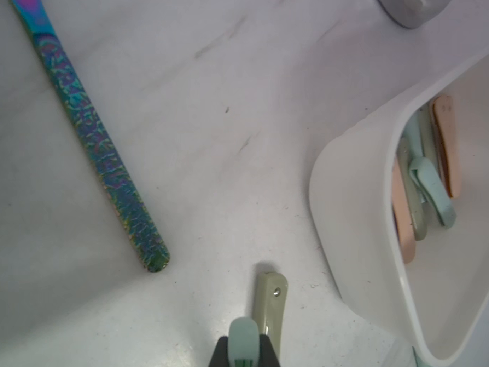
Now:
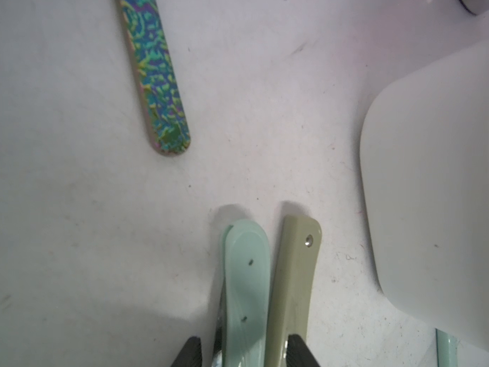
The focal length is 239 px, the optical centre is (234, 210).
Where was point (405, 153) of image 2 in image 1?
[337, 215]
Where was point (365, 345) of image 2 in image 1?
[338, 346]
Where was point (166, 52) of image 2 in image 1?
[140, 203]
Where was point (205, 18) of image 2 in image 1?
[165, 159]
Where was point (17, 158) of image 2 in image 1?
[58, 309]
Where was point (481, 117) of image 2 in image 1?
[376, 205]
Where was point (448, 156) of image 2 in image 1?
[363, 225]
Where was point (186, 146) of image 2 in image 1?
[167, 261]
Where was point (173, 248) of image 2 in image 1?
[171, 328]
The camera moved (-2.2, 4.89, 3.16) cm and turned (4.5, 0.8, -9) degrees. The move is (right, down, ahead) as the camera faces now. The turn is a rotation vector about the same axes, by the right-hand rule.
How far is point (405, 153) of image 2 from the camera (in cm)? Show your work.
In image 1: (337, 215)
Lens distortion: small
Without the rotation = (337, 215) rotated by (-4.5, -0.8, 9) degrees = (330, 250)
Disparity in y = 250 - 153 = 97 px
Pixels from centre = 250 - 210 = 40 px
Depth = (focal length * move down - pixels from centre * move ahead) / disparity = (239 * 4.89 - 40 * 3.16) / 97 = (1168.71 - 126.4) / 97 = 1042.31 / 97 = 10.7 cm
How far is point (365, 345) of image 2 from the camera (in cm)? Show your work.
In image 1: (338, 346)
Lens distortion: small, but non-square pixels can throw off triangulation
Depth by eye ~ 15.8 cm
